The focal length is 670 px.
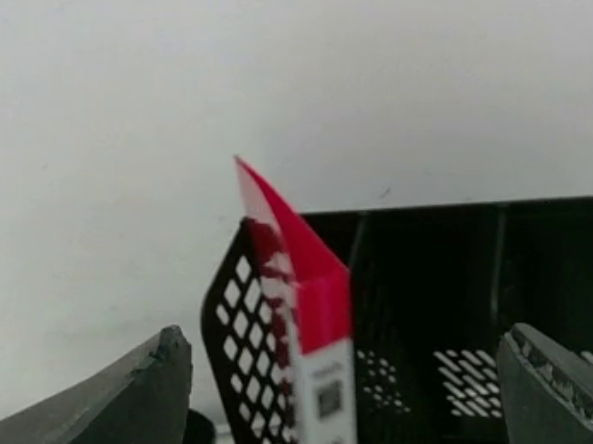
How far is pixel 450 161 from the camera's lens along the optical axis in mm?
486

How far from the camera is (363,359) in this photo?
409 millimetres

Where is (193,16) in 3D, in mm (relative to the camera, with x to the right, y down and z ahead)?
(-65, -131, 436)

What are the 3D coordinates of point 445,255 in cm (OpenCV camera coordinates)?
(9.1, 2.0, 40.7)

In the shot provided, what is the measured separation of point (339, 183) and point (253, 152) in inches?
2.66

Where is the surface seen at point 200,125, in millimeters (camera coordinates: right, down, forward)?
(-67, -68, 486)

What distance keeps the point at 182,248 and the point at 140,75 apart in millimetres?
155

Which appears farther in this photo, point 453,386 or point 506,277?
point 453,386

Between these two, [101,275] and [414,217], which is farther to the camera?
[101,275]

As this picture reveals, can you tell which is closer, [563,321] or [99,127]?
[563,321]

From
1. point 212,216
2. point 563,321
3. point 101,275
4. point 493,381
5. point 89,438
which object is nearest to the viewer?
point 89,438

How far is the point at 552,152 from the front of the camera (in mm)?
473

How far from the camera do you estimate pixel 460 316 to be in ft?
1.446

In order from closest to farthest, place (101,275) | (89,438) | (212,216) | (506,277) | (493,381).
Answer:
(89,438) → (506,277) → (493,381) → (212,216) → (101,275)

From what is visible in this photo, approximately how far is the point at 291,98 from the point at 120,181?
15.3 centimetres

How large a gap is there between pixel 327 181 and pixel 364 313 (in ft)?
0.429

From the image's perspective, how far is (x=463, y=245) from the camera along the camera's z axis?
39.7cm

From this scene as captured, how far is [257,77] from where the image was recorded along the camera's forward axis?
0.458 m

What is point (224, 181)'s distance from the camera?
516 mm

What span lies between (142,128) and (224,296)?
0.157m

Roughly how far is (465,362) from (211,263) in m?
0.225

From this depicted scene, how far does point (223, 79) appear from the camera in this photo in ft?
1.515

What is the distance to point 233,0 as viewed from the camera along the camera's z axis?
1.401ft
